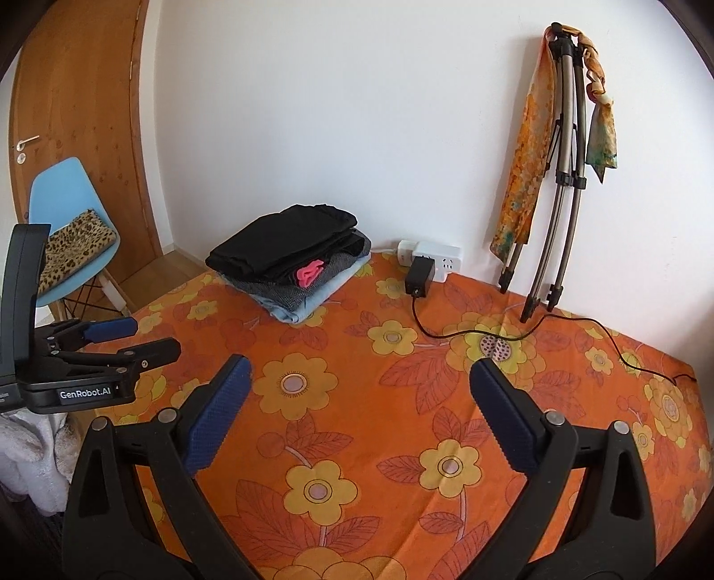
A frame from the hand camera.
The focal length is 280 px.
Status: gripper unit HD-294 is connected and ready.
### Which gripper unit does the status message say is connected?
The connected gripper unit is HD-294.

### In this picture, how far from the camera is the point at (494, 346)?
36cm

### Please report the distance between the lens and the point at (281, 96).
56cm

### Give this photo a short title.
Folded clothes and a tripod

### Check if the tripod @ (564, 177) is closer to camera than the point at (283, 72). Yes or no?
yes

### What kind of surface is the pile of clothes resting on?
A flower-patterned cloth

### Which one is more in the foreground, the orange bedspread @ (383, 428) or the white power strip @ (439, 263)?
the orange bedspread

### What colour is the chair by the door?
The chair is light blue.

